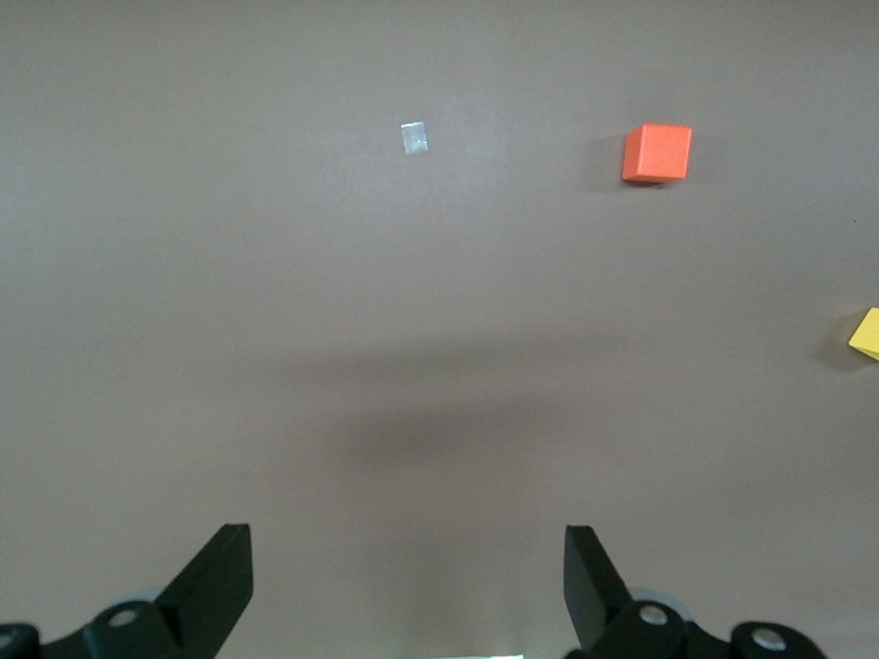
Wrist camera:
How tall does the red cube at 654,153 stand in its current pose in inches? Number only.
2.0
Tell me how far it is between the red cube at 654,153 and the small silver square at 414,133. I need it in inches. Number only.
9.6
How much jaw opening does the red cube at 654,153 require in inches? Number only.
2.3
